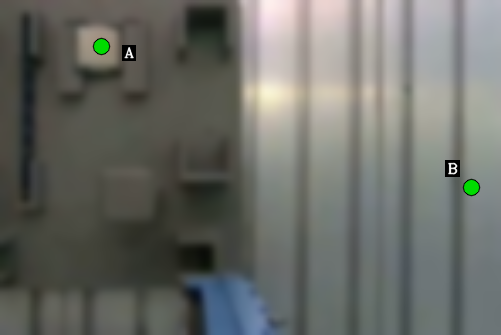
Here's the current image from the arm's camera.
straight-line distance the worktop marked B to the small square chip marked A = 29.9 cm
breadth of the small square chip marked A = 3.3 cm
